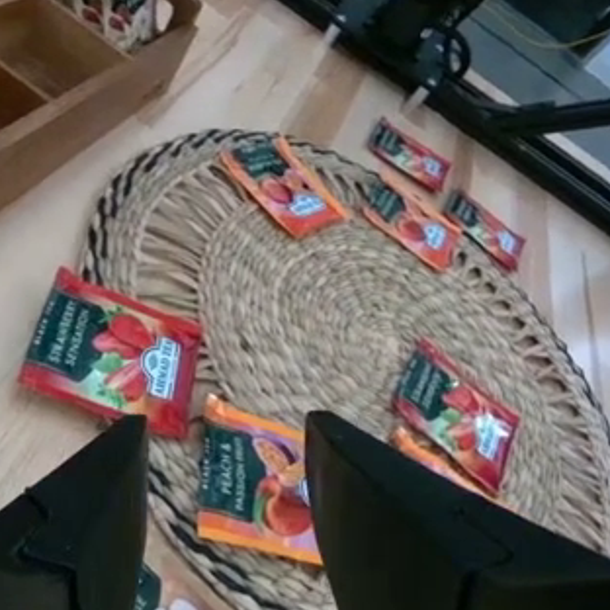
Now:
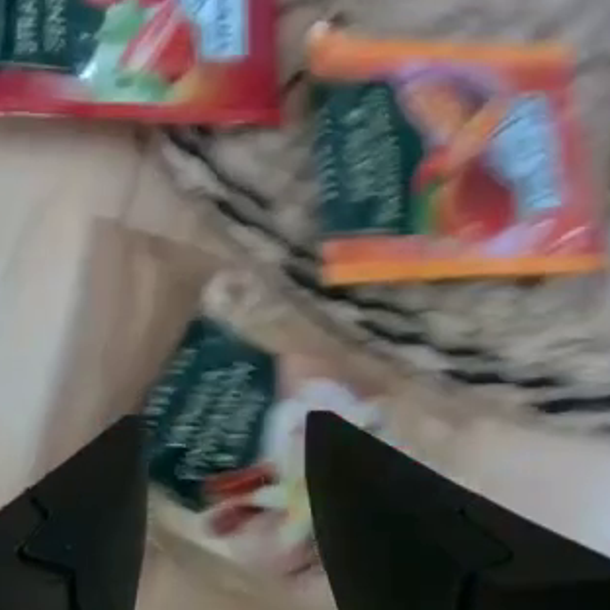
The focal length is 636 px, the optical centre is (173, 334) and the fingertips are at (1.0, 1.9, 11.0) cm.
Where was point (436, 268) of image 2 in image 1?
[263, 545]
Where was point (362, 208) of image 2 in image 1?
[222, 498]
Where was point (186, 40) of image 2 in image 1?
[141, 381]
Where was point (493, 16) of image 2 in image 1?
[303, 419]
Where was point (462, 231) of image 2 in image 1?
[278, 528]
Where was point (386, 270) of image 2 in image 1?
[233, 538]
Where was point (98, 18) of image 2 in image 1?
[96, 357]
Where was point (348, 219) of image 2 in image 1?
[214, 503]
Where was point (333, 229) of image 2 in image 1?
[205, 506]
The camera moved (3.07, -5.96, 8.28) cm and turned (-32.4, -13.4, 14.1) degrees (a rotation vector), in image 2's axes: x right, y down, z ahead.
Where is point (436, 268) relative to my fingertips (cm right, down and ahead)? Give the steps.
Match in image 1: (263, 545)
Lens distortion: small
Corrected for the turn = (263, 545) rotated by (32.4, 13.4, -14.1) degrees = (429, 128)
Parallax in y = 128 − 268 = -140 px
Pixels from centre = 128 − 334 = -206 px
Depth = (focal length × move down − pixels from centre × move ahead) ÷ parallax = (636 × (-5.96) − (-206) × 8.28) ÷ (-140) = (-3790.56 − (-1705.68)) ÷ (-140) = -2084.88 ÷ (-140) = 14.9 cm
Right of the camera = (x − centre x) × depth ÷ focal length = (436 − 173) × 14.9 ÷ 636 = 6.2 cm
Down from the camera = (y − centre y) × depth ÷ focal length = (268 − 334) × 14.9 ÷ 636 = -1.5 cm
From the fingertips = (right, down, depth) − fingertips = (6.2, -1.5, 14.9) − (1.0, 1.9, 11.0) = (5.2, -3.4, 3.9) cm
Is that point where the fingertips would close? no
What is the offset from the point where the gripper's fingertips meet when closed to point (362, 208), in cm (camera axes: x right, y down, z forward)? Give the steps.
Match in image 1: (222, 498)
Lens distortion: small
Corrected for the turn = (222, 498) rotated by (32.4, 13.4, -14.1) degrees = (378, 90)
Parallax in y = 90 − 208 = -118 px
Pixels from centre = 90 − 334 = -244 px
Depth = (focal length × move down − pixels from centre × move ahead) ÷ parallax = (636 × (-5.96) − (-244) × 8.28) ÷ (-118) = (-3790.56 − (-2020.32)) ÷ (-118) = -1770.24 ÷ (-118) = 15.0 cm
Right of the camera = (x − centre x) × depth ÷ focal length = (362 − 173) × 15.0 ÷ 636 = 4.5 cm
Down from the camera = (y − centre y) × depth ÷ focal length = (208 − 334) × 15.0 ÷ 636 = -3.0 cm
From the fingertips = (right, down, depth) − fingertips = (4.5, -3.0, 15.0) − (1.0, 1.9, 11.0) = (3.5, -4.9, 4.0) cm
Is that point where the fingertips would close? no
